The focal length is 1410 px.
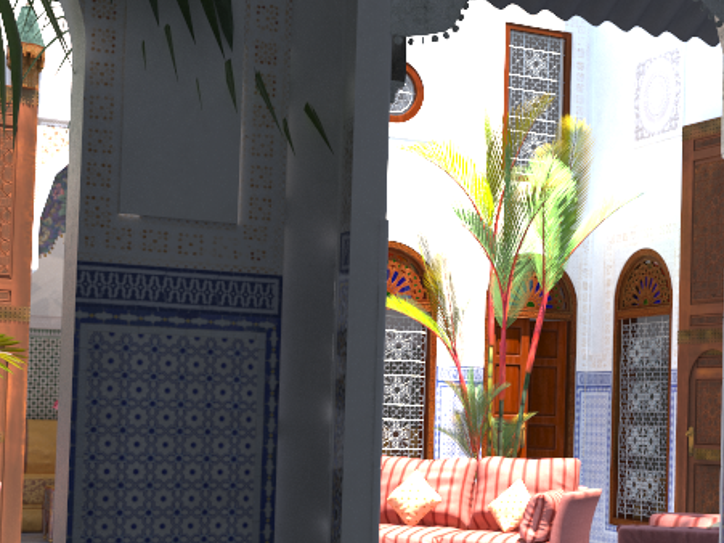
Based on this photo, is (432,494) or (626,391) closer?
(432,494)

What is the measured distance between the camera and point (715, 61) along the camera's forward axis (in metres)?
7.68

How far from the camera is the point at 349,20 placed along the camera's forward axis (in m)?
3.27

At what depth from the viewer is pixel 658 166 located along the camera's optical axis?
813cm

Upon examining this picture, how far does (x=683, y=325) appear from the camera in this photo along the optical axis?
7.56 m

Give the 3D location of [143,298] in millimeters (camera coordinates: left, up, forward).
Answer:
(460, -60, 3061)

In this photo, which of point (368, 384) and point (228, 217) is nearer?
point (368, 384)

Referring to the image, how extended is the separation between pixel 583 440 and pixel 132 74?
6076 millimetres

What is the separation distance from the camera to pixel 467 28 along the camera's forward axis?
28.3 feet

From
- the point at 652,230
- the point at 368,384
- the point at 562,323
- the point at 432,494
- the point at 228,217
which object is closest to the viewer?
the point at 368,384

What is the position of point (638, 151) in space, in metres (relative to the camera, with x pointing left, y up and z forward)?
(-1.65, 0.71, 8.36)

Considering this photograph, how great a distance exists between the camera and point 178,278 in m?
3.09

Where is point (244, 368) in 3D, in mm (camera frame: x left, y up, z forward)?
(255, -216, 3128)

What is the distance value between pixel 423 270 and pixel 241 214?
17.3ft

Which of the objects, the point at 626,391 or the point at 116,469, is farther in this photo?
the point at 626,391

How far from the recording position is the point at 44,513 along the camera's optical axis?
8.57 meters

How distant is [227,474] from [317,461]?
213mm

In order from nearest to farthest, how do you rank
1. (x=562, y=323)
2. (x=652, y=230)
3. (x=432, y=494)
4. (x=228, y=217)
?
(x=228, y=217), (x=432, y=494), (x=652, y=230), (x=562, y=323)

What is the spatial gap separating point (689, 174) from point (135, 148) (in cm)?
508

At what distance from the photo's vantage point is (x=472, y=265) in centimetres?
849

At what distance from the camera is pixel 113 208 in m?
3.06

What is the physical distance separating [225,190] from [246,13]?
0.40 m

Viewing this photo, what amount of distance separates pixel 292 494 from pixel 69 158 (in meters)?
0.87
